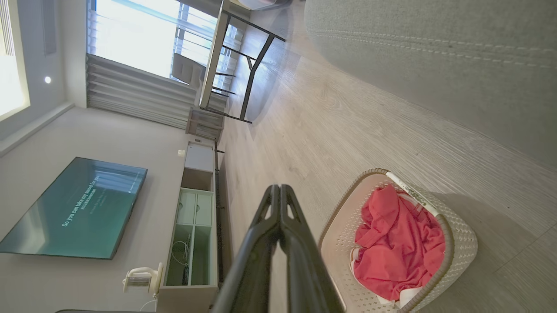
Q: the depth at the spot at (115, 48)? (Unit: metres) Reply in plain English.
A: In camera coordinates, the spot at (115, 48) has a depth of 3.399 metres.
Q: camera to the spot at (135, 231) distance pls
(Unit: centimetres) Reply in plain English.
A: The spot at (135, 231) is at a depth of 219.8 centimetres.
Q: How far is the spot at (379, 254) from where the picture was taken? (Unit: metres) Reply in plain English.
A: From the lens, the spot at (379, 254) is about 0.456 metres away.
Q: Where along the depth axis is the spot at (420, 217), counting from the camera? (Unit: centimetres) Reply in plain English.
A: The depth of the spot at (420, 217) is 42.1 centimetres.
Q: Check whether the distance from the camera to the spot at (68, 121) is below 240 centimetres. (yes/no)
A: no
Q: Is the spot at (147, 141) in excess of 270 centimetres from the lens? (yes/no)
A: yes
